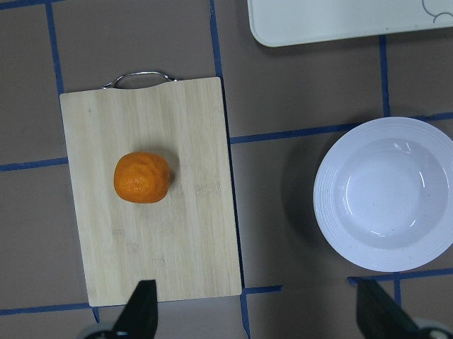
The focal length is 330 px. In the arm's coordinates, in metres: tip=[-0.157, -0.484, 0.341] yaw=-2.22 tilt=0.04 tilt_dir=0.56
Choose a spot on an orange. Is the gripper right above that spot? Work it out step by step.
Orange: pixel (141, 178)
Spot straight below the gripper: (245, 187)
Offset right in the picture ~ -0.137 m
Offset up in the picture ~ 0.024 m
Picture right, in the arm's axes = (cos(yaw), sin(yaw)) = (cos(-2.22), sin(-2.22)) = (-0.605, -0.797)
Picture up, in the arm's axes = (-sin(yaw), cos(yaw)) = (0.797, -0.605)
Move = offset right * picture right + offset up * picture up = -0.137 * (-0.605, -0.797) + 0.024 * (0.797, -0.605) = (0.102, 0.095) m
Target = tip + move = (-0.157, -0.484) + (0.102, 0.095) = (-0.055, -0.389) m
Distance to move = sqrt(0.102**2 + 0.095**2) = 0.139 m
Lined up (within 0.02 m)? 0.139 >= 0.02, so no
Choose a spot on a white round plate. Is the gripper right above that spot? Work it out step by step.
White round plate: pixel (333, 193)
Spot straight below the gripper: (245, 187)
Offset right in the picture ~ 0.127 m
Offset up in the picture ~ -0.005 m
Picture right, in the arm's axes = (cos(yaw), sin(yaw)) = (cos(-2.22), sin(-2.22)) = (-0.605, -0.797)
Picture up, in the arm's axes = (-sin(yaw), cos(yaw)) = (0.797, -0.605)
Move = offset right * picture right + offset up * picture up = 0.127 * (-0.605, -0.797) + (-0.005) * (0.797, -0.605) = (-0.081, -0.098) m
Target = tip + move = (-0.157, -0.484) + (-0.081, -0.098) = (-0.238, -0.582) m
Distance to move = sqrt((-0.081)**2 + (-0.098)**2) = 0.127 m
Lined up (within 0.02 m)? 0.127 >= 0.02, so no
